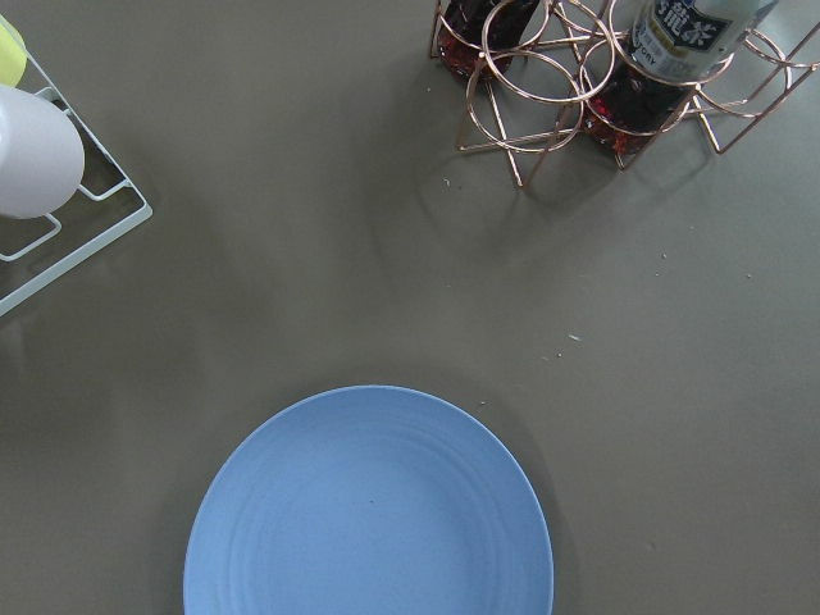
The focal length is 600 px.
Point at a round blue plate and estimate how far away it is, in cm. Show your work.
Pixel: (372, 500)
Opposite edges: (204, 500), (536, 500)
Size in pixels = 536 - 204 = 332 px
Physical size ≈ 21.2 cm
Depth = focal length × physical size / size in pixels = 600 × 21.2 / 332 = 38.3 cm
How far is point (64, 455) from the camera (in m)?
0.393
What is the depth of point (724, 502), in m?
0.420
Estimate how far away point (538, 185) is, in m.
0.480
